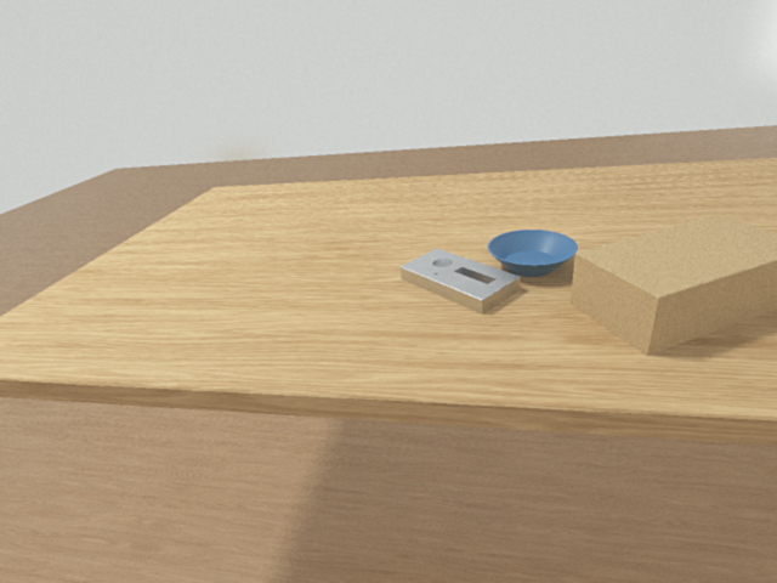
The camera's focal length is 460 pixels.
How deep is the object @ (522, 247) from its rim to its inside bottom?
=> 2.2cm
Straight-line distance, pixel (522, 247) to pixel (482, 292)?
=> 14.6cm
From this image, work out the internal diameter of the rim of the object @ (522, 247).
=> 10.5cm
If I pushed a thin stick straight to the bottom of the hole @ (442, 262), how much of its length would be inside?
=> 0.5cm
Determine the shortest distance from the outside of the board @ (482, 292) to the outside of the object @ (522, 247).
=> 1.0cm
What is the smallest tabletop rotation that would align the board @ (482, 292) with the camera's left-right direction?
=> 49°
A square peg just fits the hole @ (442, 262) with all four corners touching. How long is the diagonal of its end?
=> 2.5cm
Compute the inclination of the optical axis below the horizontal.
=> 29°
